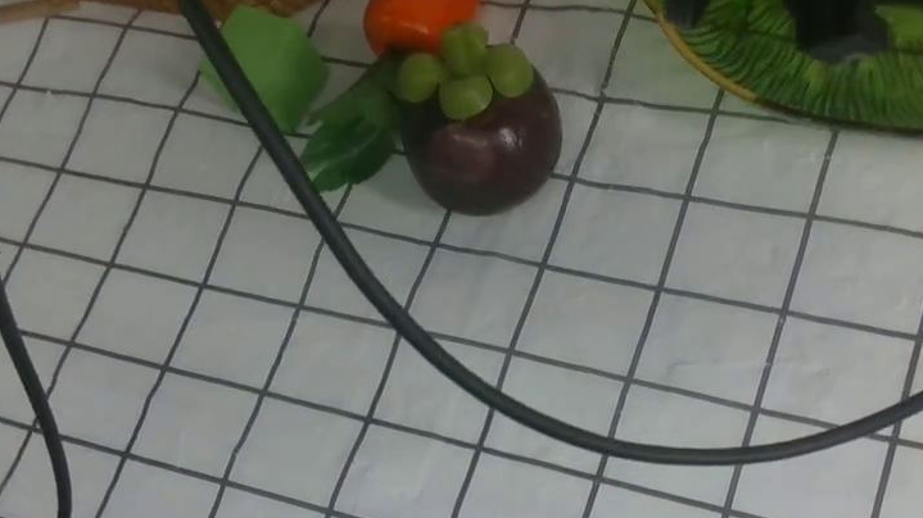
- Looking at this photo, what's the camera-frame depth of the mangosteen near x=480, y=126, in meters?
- Approximately 0.432 m
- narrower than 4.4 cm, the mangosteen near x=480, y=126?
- Nope
